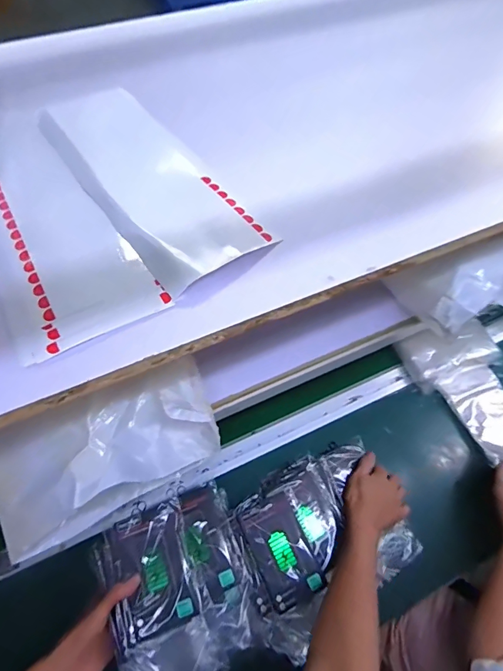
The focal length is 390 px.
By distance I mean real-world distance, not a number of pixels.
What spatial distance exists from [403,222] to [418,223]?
1.1 centimetres

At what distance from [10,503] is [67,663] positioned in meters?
0.199

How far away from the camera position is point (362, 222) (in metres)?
0.287

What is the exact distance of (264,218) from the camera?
0.944 feet

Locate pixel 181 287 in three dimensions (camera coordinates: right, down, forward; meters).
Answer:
(-0.045, -0.031, 0.250)

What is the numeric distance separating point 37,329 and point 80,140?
6.74 inches

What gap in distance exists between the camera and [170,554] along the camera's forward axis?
19.49 inches

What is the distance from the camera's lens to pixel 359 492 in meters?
0.575

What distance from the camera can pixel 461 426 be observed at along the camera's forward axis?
70.8 centimetres

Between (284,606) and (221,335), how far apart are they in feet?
1.493

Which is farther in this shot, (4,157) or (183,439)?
(183,439)

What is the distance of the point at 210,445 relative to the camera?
16.79 inches

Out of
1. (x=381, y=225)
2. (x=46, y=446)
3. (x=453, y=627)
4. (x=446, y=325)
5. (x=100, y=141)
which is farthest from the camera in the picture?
(x=453, y=627)

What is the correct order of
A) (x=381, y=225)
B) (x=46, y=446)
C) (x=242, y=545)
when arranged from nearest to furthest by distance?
(x=381, y=225) < (x=46, y=446) < (x=242, y=545)

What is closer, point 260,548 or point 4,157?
point 4,157

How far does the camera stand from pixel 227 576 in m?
0.516

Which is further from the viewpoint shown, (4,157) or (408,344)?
(408,344)

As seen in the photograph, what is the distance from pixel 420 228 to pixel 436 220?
0.018 metres

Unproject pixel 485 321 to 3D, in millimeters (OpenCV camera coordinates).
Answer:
(493, -30, 820)

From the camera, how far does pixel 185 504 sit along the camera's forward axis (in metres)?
0.561

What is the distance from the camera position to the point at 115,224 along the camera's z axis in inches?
10.65

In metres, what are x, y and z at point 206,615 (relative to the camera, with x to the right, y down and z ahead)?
(-0.056, 0.349, 0.485)

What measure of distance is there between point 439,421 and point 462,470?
9.1 centimetres
